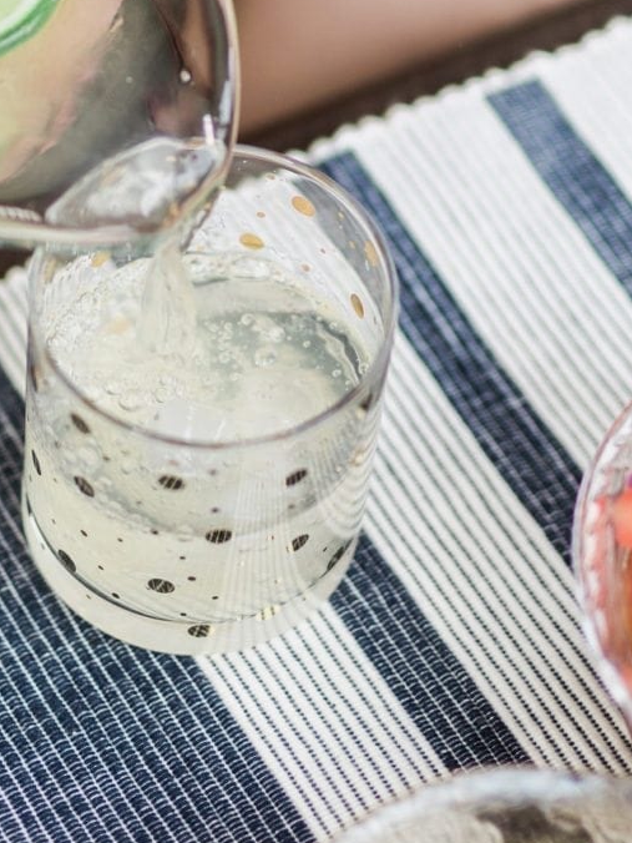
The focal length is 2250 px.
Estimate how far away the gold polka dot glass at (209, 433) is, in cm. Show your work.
Opposite edges: (237, 152), (237, 649)
Real size ≈ 15.6 cm
Size in pixels = 649 - 152 = 497 px
Distance = focal length * real size / size in pixels = 2250 * 15.6 / 497 = 70.6 cm
